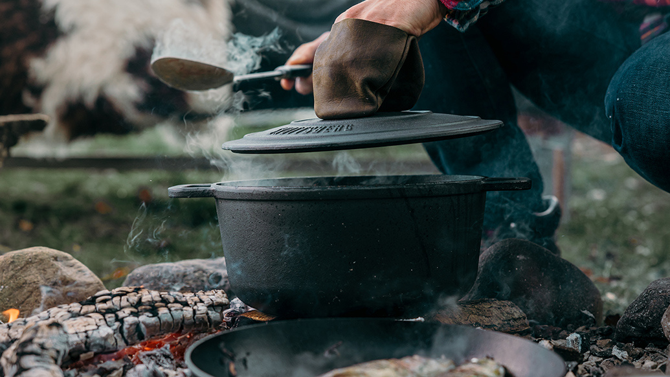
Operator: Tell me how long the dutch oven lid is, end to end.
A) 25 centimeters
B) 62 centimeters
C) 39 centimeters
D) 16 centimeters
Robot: A
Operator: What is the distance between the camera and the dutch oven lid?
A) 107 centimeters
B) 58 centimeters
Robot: B
